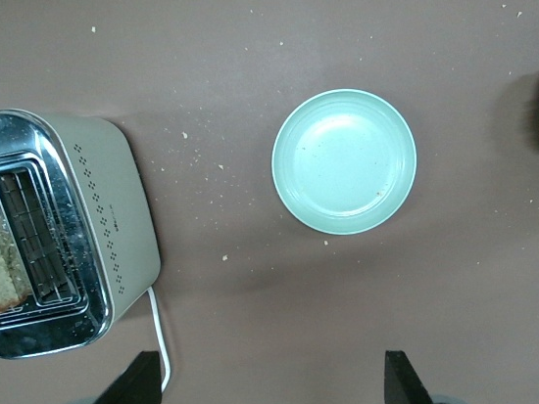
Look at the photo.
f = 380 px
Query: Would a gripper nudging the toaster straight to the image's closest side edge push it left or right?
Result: Left
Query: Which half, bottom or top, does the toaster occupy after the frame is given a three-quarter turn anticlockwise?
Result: Top
